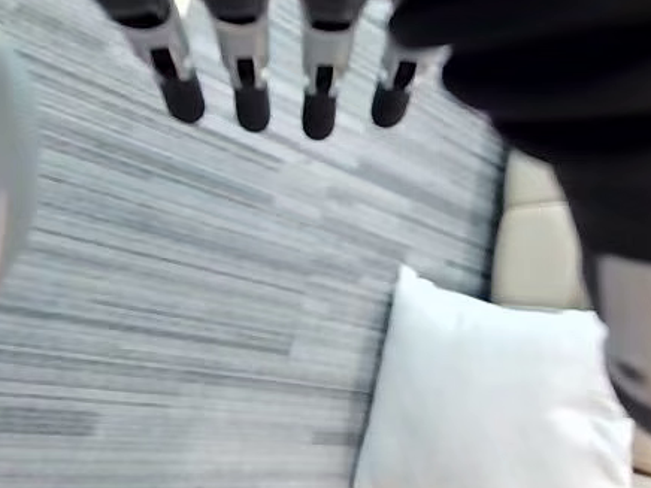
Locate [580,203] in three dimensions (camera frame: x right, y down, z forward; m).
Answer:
(0.070, -0.011, 0.126)

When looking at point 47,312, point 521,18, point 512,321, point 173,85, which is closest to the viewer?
point 521,18

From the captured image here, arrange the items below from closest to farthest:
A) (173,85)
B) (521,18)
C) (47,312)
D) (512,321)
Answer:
1. (521,18)
2. (173,85)
3. (47,312)
4. (512,321)

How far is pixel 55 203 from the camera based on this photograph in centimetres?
51.7

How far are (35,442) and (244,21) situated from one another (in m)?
0.553

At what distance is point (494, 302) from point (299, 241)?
412 millimetres

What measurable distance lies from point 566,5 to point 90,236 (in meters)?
0.562

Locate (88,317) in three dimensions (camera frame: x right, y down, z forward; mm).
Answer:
(-283, 87, 535)

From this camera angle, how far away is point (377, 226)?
31.33 inches

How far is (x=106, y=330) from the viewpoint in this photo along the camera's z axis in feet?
1.790

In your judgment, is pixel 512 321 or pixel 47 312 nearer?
pixel 47 312

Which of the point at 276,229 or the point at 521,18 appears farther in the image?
the point at 276,229

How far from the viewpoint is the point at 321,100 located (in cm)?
19.3

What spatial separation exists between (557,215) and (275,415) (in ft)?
1.917

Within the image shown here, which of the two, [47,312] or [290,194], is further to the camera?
[290,194]

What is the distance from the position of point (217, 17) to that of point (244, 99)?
0.169ft

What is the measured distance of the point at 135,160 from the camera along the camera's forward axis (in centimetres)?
56.8

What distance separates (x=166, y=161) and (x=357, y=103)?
0.351 meters

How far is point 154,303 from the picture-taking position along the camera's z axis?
57.9 centimetres

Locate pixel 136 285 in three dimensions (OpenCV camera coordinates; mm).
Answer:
(-240, 52, 567)

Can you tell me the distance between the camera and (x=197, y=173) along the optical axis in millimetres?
618

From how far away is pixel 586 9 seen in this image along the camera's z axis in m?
0.082

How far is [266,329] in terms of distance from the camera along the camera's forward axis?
2.219ft
